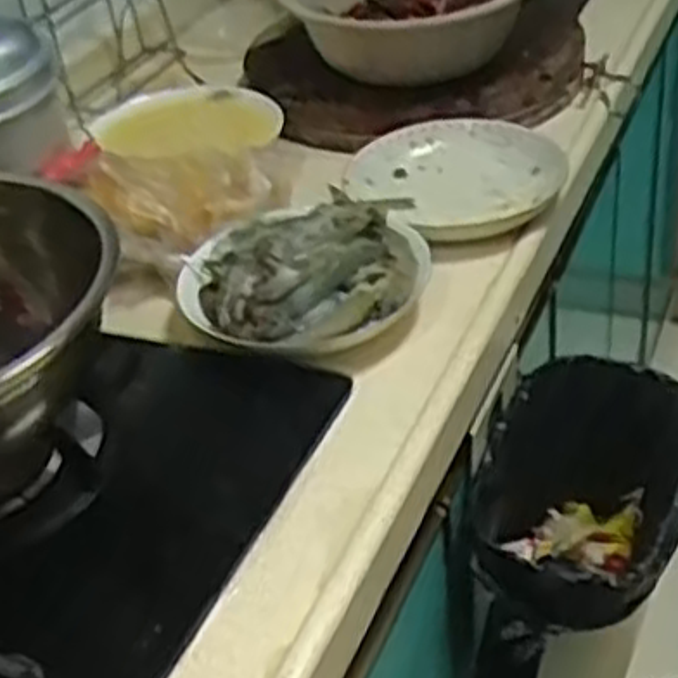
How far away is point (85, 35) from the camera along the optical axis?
131.9cm

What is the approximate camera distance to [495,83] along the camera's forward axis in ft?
3.60

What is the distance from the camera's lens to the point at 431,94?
1.12 meters

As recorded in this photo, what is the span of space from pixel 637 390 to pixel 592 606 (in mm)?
253

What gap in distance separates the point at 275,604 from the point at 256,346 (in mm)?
217

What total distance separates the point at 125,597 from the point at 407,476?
0.864 ft

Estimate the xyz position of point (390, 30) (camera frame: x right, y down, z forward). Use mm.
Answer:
(48, -289, 1035)

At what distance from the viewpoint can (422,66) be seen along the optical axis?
1.09 metres

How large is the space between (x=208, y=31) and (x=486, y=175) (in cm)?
56.9

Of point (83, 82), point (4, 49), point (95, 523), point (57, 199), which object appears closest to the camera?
point (57, 199)

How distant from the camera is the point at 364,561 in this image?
26.01 inches

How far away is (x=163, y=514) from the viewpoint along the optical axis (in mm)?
856

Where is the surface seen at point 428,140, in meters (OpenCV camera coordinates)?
(0.086, -0.190, 1.051)

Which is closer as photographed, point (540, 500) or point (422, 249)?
point (422, 249)

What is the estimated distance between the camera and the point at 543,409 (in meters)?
1.02

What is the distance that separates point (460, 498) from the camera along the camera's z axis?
854mm

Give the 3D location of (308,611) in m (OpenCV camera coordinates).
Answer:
(-0.018, 0.160, 0.640)

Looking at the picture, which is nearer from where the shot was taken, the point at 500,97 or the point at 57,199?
the point at 57,199

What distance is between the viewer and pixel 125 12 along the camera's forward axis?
1301 millimetres

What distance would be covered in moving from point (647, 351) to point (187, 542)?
156.2 cm

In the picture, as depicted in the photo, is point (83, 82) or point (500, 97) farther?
point (83, 82)

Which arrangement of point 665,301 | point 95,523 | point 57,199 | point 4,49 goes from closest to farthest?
1. point 57,199
2. point 95,523
3. point 4,49
4. point 665,301

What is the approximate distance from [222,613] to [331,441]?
154mm
